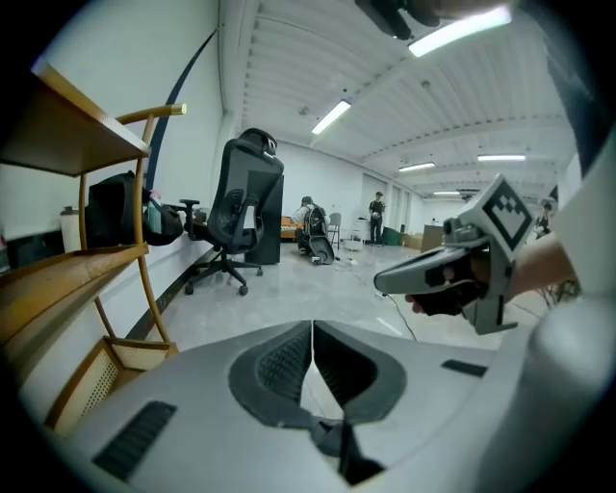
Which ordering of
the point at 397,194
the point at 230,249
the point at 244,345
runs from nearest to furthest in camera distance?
the point at 244,345 → the point at 230,249 → the point at 397,194

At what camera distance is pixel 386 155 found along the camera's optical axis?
3.594 meters

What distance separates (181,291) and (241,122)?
3.888 meters

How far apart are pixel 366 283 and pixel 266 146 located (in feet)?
4.720

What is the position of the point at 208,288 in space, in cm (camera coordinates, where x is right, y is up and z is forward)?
(-79.5, -31.6, 96.5)

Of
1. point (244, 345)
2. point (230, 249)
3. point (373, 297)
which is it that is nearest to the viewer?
point (244, 345)

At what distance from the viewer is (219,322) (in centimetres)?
64.7

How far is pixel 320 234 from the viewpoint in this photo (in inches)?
83.15

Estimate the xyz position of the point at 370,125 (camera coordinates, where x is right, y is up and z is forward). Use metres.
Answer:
(1.375, 2.846, 2.637)

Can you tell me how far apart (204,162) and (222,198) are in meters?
1.662

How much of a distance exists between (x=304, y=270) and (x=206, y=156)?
222.7 cm

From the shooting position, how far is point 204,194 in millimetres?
1893

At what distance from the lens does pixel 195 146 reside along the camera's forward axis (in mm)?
1247

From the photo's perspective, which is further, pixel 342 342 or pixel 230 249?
pixel 230 249

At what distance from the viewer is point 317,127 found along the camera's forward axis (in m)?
2.556

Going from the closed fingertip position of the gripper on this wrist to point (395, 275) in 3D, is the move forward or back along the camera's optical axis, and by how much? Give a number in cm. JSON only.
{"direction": "forward", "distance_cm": 3.3}

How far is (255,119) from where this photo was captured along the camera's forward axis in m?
2.726

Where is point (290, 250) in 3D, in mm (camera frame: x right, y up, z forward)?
(-372, -56, 2576)

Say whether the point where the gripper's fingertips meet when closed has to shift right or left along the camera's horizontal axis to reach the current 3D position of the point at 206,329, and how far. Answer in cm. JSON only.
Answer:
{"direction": "left", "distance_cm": 52.6}

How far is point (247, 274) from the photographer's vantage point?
1.335m

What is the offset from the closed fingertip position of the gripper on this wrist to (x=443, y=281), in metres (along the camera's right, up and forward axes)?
(0.122, 0.020, 0.001)

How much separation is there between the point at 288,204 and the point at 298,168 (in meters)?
1.077

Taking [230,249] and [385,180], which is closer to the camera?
[230,249]

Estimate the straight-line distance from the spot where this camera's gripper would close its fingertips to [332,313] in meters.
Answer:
0.840

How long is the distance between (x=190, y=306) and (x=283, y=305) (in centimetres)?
60.0

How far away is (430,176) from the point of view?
4301 millimetres
